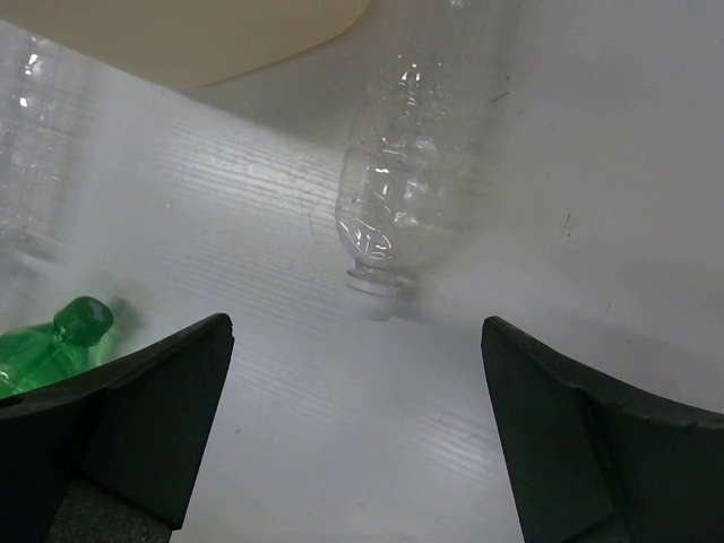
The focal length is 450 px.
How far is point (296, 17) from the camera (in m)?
0.242
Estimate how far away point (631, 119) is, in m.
0.253
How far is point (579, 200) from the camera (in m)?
0.261
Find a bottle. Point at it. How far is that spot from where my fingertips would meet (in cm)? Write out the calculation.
Where the fingertips would meet: pixel (354, 325), depth ≈ 14.9 cm
Bottle: pixel (405, 157), depth ≈ 27.8 cm
Forward = object depth - fingertip depth = 27.8 - 14.9 = 12.9 cm
Right of the fingertips ≈ 2.7 cm
Down from the fingertips ≈ -8.8 cm
Distance = sqrt(forward^2 + right^2 + down^2) = sqrt(12.9^2 + 2.7^2 + (-8.8)^2) = 15.8 cm
